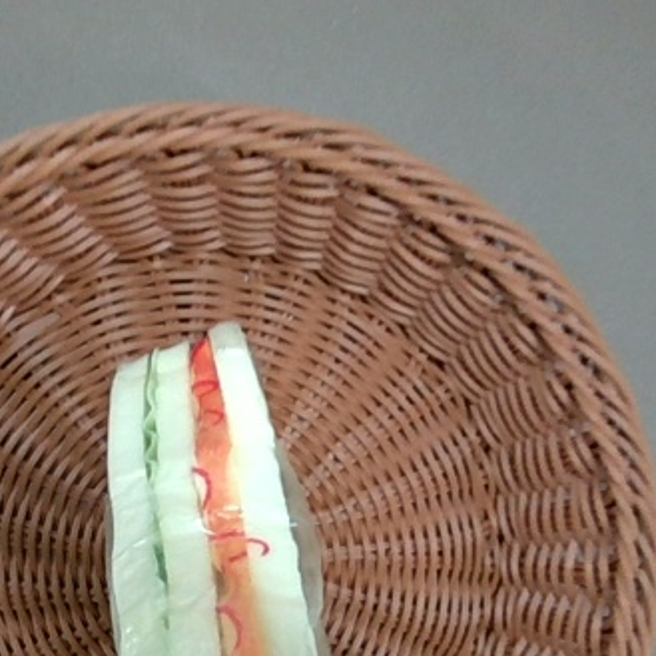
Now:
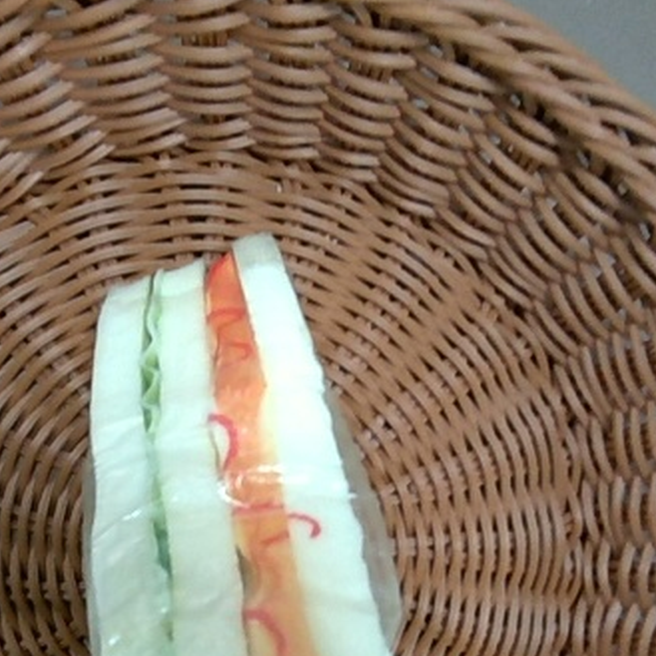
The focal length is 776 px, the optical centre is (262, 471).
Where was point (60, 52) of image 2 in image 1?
[75, 199]
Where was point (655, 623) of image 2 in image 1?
[551, 605]
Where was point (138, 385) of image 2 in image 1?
[141, 445]
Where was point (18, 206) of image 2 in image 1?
[47, 301]
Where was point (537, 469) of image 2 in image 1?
[458, 487]
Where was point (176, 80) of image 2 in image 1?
[162, 209]
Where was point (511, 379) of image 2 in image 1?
[434, 418]
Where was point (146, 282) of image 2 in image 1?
[146, 360]
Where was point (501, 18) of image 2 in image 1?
[401, 163]
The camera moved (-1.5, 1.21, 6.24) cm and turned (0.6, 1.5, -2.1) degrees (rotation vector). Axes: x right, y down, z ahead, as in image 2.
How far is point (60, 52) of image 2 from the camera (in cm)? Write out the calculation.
Match in image 1: (75, 199)
Lens distortion: small
Without the rotation = (75, 199) rotated by (-0.6, -1.5, 2.1) degrees = (64, 199)
Parallax in y = 199 - 52 = 147 px
Pixels from centre = 199 - 471 = -272 px
Depth = (focal length * move down - pixels from centre * move ahead) / parallax = (776 * 1.21 - (-272) * 6.24) / 147 = (938.96 - (-1697.28)) / 147 = 2636.24 / 147 = 17.9 cm
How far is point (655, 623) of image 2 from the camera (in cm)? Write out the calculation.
Match in image 1: (551, 605)
Lens distortion: small
Without the rotation = (551, 605) rotated by (-0.6, -1.5, 2.1) degrees = (523, 622)
Parallax in x = 523 - 655 = -132 px
Pixels from centre = 523 - 262 = 261 px
Depth = (focal length * move right - pixels from centre * move ahead) / parallax = (776 * (-1.5) - 261 * 6.24) / (-132) = (-1164 - 1628.64) / (-132) = -2792.64 / (-132) = 21.2 cm
